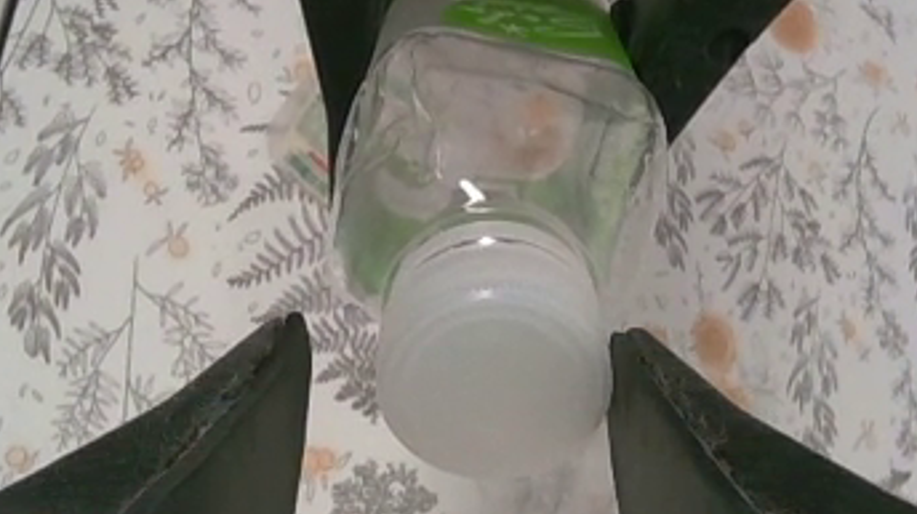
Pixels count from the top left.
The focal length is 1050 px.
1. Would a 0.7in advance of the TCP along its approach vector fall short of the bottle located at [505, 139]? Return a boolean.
true
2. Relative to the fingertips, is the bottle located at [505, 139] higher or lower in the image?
higher
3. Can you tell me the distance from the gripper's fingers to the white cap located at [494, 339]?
0.012m
